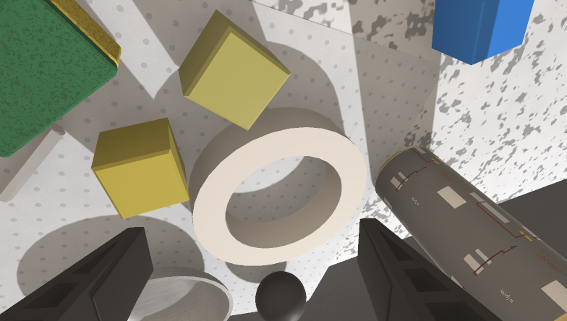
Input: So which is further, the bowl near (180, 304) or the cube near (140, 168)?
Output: The bowl, I'd say.
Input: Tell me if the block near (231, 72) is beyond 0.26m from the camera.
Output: no
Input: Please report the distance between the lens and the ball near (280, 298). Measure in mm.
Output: Roughly 239mm from the viewpoint.
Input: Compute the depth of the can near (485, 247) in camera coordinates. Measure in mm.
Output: It's roughly 164mm from the lens.
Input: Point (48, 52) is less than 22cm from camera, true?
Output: yes
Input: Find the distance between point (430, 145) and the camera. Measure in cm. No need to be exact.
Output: 24cm from the camera.
